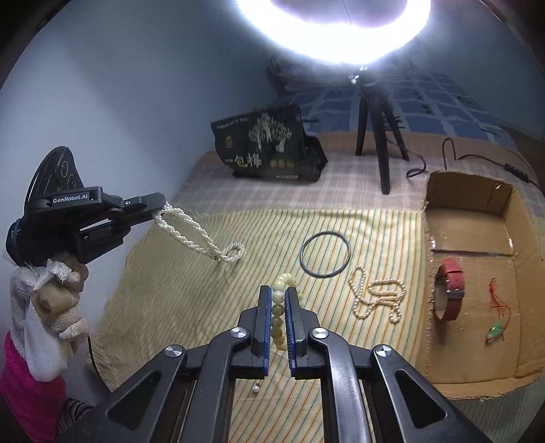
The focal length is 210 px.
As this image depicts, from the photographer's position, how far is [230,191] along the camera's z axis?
1.505 feet

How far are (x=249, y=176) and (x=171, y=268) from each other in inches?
10.37

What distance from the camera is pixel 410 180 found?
299 millimetres

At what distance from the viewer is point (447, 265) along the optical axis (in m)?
0.152

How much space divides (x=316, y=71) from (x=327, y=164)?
29.88 inches

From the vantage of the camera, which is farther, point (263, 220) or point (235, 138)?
point (235, 138)

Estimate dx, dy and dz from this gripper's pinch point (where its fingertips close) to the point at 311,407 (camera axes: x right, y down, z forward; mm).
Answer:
(38, 145, 38)

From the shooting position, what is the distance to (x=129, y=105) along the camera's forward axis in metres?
0.379

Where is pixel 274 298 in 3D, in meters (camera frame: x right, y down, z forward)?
(0.000, 0.039, 0.129)

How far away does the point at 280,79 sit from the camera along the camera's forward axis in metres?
0.869

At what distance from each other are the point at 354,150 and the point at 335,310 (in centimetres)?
33.9

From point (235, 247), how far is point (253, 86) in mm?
856

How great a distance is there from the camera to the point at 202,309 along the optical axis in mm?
296

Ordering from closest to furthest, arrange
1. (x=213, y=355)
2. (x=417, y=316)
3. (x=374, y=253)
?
(x=213, y=355)
(x=417, y=316)
(x=374, y=253)

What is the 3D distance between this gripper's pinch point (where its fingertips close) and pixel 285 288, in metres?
0.008

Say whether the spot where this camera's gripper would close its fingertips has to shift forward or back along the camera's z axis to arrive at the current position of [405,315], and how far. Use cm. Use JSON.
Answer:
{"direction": "forward", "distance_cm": 6.0}

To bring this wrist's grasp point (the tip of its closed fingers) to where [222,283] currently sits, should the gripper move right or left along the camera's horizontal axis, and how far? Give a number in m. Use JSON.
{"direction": "left", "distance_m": 0.081}

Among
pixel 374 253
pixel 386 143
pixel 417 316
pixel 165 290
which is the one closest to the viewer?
pixel 417 316

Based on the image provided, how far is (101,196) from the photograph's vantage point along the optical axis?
126 millimetres

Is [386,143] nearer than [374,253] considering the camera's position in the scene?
No

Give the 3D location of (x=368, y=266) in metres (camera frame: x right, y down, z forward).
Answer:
(0.118, 0.037, 0.245)

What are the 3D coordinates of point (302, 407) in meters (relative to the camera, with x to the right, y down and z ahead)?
(0.030, 0.184, 0.170)

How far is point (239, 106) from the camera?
2.475ft

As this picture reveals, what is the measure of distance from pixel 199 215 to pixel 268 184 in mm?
167

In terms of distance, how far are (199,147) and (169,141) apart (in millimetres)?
121

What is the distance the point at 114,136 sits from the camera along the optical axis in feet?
1.216

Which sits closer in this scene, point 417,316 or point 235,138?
point 417,316
